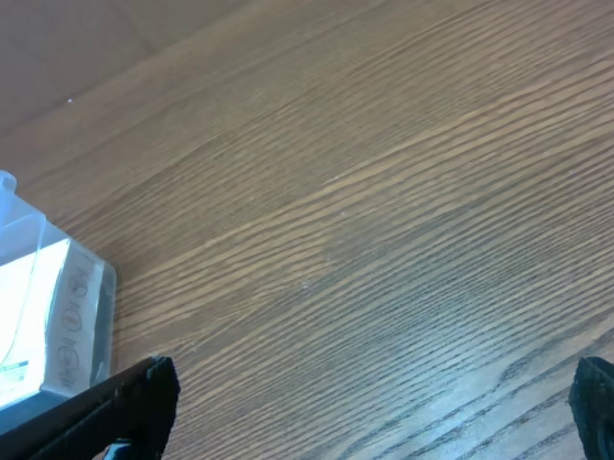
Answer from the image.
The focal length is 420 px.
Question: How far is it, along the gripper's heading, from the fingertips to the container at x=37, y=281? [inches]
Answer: roughly 6.0 inches

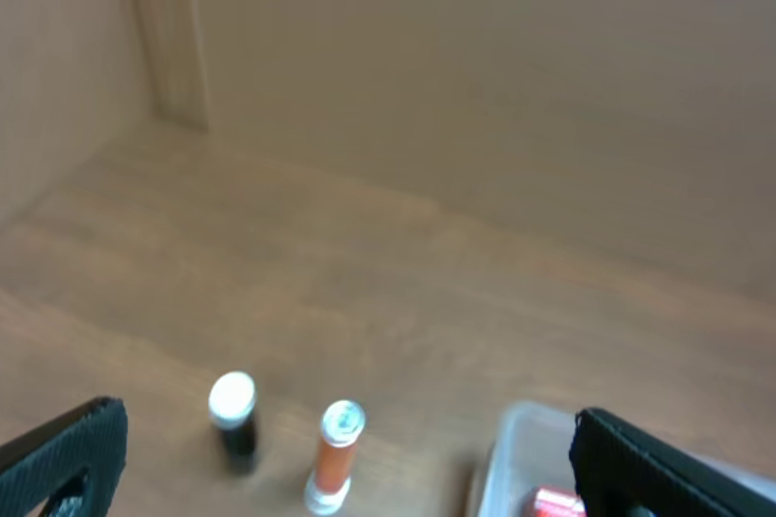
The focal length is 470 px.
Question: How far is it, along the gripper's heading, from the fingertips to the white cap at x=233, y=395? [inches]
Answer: roughly 7.3 inches

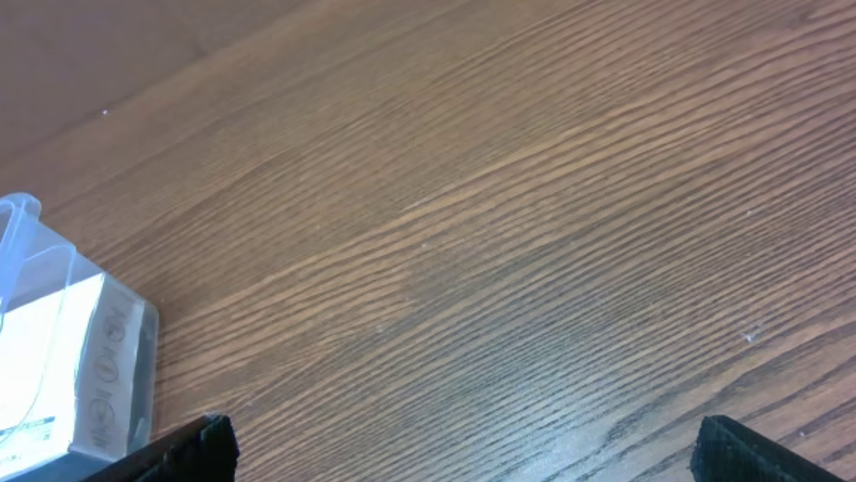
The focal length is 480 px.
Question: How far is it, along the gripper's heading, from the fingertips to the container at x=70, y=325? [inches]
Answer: roughly 6.0 inches

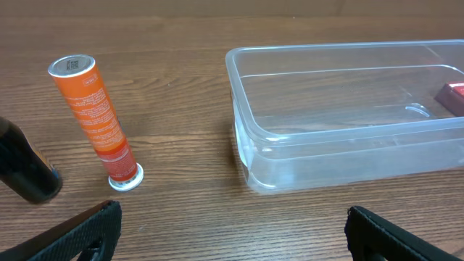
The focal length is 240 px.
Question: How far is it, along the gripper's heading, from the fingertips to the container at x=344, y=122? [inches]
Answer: roughly 8.9 inches

